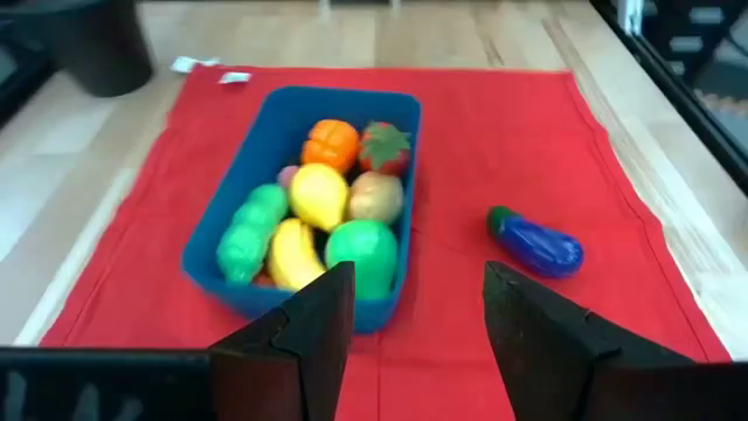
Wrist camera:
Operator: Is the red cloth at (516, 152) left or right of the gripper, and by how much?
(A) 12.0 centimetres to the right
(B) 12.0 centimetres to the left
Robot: (A) 12.0 centimetres to the right
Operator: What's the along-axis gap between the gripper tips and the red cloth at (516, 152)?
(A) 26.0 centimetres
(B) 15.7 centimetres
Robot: (A) 26.0 centimetres
